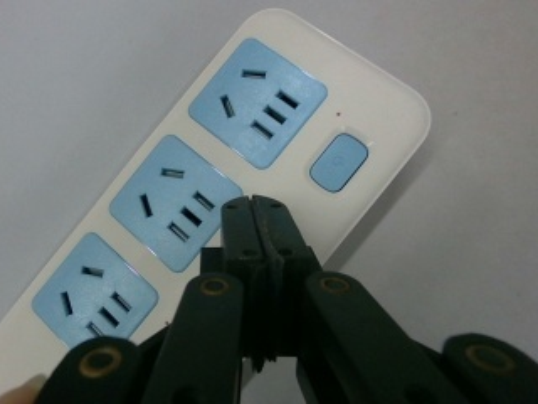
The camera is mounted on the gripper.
- width of the blue switch at (338, 160)?
- 1.1 cm.
- What would the blue switch at (338, 160) measure tip to tip?
- 1.8 cm.
- Give me the depth of the strip at (370, 101).
- 11.4 cm.
